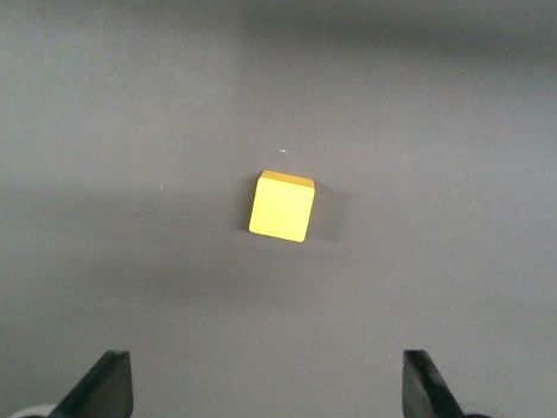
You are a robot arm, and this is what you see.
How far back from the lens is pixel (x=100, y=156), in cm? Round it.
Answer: 45 cm.
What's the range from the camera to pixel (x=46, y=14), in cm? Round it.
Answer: 43 cm.
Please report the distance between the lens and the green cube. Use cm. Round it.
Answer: Green cube not found.
